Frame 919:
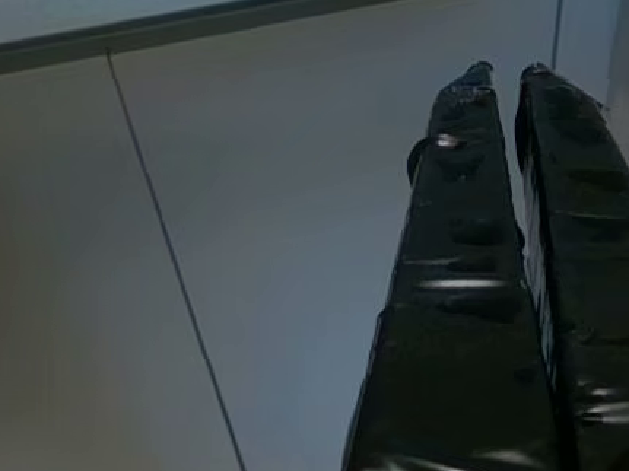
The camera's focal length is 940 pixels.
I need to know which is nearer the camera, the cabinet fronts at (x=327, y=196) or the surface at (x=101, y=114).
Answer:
surface at (x=101, y=114)
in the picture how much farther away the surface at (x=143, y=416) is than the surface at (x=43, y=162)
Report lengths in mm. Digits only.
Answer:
261
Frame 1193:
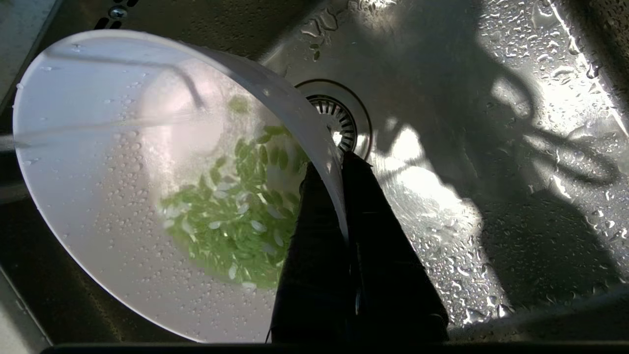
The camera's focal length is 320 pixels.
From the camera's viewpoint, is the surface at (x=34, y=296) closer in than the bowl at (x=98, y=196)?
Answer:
Nope.
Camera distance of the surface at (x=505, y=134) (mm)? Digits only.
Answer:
261
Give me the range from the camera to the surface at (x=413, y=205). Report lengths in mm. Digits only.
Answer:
316
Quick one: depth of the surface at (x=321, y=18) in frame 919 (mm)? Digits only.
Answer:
600
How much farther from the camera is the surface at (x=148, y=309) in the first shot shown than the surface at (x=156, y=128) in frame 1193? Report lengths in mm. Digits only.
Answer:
620
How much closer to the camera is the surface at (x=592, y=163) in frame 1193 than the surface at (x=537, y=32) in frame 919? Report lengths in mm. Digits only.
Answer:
410
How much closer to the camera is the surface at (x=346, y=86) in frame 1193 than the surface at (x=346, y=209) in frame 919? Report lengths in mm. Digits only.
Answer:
449
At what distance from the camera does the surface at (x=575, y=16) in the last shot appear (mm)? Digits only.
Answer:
218
